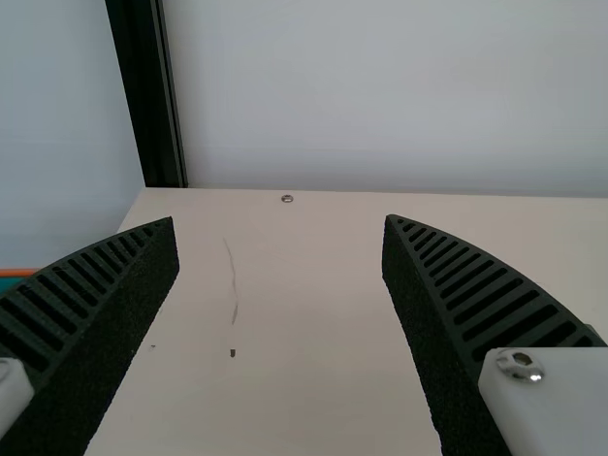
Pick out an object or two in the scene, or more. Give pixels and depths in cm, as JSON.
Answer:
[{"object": "pale wall", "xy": [400, 92], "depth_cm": 43.7}]

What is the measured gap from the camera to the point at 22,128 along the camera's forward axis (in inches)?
17.50

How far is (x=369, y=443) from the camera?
0.772ft

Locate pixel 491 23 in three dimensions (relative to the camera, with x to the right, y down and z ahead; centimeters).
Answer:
(19.9, -21.7, 39.4)

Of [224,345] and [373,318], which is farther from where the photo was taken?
[373,318]

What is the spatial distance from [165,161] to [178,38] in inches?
5.24

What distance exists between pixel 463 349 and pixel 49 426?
8.1 cm

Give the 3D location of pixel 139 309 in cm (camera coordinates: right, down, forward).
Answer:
(-4.7, 2.3, 10.8)

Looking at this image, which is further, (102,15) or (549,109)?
(549,109)

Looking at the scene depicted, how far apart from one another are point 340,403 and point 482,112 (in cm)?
37.7

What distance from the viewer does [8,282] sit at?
38.3 centimetres

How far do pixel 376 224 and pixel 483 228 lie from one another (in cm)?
12.2

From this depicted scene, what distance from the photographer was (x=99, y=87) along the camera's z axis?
1.381 ft

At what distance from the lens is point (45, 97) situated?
424mm

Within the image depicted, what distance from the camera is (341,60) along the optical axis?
41.4 centimetres

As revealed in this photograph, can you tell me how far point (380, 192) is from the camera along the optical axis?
515mm

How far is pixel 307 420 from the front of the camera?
24.4 centimetres

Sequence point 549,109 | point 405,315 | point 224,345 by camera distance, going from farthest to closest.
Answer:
point 549,109, point 224,345, point 405,315
